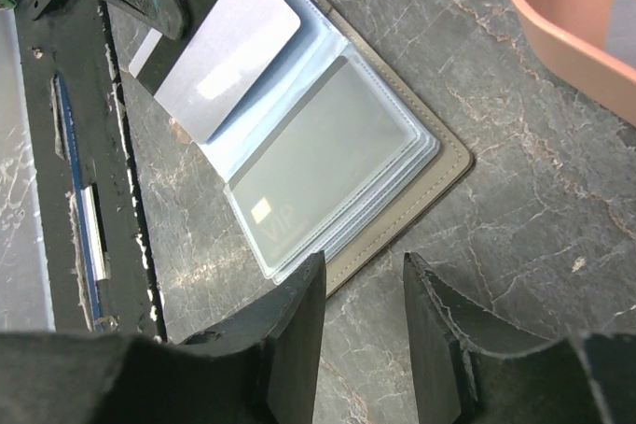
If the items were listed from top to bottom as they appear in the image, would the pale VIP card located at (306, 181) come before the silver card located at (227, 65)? no
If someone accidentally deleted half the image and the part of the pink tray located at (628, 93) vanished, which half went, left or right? right
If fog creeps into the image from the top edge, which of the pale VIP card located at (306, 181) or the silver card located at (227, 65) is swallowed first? the silver card
